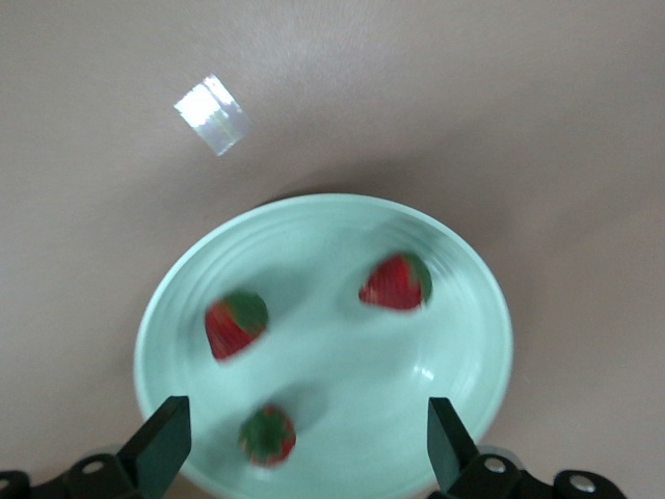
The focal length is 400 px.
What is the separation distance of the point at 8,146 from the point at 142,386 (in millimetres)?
131

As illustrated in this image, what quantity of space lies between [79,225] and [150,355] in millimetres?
75

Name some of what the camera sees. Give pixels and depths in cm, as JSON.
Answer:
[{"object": "pale mint plate", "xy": [480, 312], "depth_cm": 22.2}]

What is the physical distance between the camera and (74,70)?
18.1cm

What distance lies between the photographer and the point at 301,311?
0.738ft

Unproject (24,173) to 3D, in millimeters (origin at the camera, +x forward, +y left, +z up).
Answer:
(193, 151, 39)

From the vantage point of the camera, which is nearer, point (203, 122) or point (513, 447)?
point (203, 122)

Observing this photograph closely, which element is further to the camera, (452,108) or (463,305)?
(463,305)

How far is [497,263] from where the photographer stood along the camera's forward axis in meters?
0.233

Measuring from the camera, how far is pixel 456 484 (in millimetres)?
96

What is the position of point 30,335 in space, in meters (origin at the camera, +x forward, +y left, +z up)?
(0.220, 0.168, -0.045)

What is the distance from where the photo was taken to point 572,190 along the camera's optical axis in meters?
0.223

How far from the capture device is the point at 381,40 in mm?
189

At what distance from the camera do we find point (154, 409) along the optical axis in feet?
0.683

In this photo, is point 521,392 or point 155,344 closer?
point 155,344

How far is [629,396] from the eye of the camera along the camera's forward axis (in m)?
0.275

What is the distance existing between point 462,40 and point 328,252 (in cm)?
12.3

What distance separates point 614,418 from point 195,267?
29.8 centimetres
